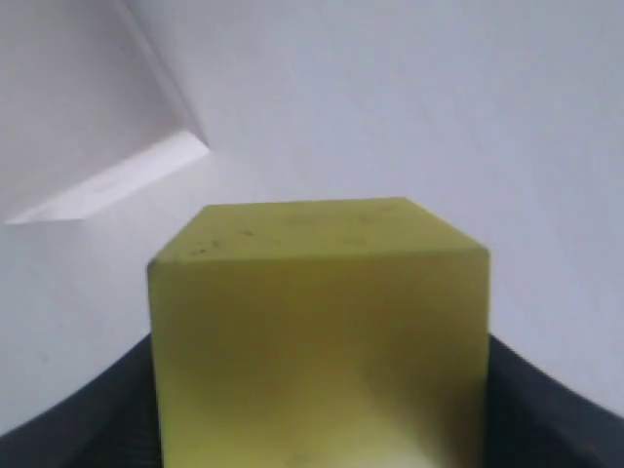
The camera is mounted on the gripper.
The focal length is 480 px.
In terms of distance to the camera, between the spot at (430, 203) and the spot at (406, 448) the larger belongs to the spot at (430, 203).
The nearer to the camera, of the spot at (220, 345) and the spot at (489, 188), is the spot at (220, 345).
In camera coordinates, the spot at (553, 25) has a depth of 29 centimetres.
Relative to the camera, the spot at (301, 123) sits at a depth of 28 centimetres.
The spot at (301, 94) appears at a camera distance of 28 centimetres.
